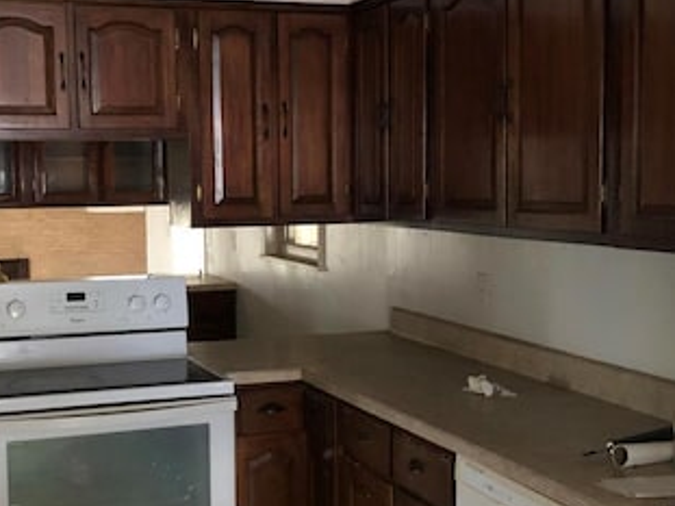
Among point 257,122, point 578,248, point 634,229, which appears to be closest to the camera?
point 634,229

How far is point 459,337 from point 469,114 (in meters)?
0.86

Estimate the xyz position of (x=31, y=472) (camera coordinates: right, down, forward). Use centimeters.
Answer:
(-88, 63, 311)

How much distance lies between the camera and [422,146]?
347cm

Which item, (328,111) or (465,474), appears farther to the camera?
(328,111)

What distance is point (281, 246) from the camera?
5.43m

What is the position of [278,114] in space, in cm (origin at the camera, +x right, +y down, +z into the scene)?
(-21, -50, 392)

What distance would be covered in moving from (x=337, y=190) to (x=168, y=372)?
3.16ft

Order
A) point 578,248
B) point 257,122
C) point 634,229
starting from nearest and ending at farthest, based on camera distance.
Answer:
point 634,229, point 578,248, point 257,122

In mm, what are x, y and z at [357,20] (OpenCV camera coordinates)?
(71, -848, 4002)

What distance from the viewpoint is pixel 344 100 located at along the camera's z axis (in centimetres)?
400

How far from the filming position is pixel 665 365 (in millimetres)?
2757

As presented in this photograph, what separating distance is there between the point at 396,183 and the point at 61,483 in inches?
57.1

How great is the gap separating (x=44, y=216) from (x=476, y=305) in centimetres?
724

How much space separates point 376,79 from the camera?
3821 mm

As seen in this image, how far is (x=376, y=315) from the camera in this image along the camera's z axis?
4.32 meters

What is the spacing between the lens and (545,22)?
277cm

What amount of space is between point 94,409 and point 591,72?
66.2 inches

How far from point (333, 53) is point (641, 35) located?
5.71 feet

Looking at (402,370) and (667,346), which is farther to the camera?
(402,370)

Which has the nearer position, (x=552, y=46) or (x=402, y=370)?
(x=552, y=46)

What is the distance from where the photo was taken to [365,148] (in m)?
3.90

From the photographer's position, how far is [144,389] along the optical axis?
127 inches
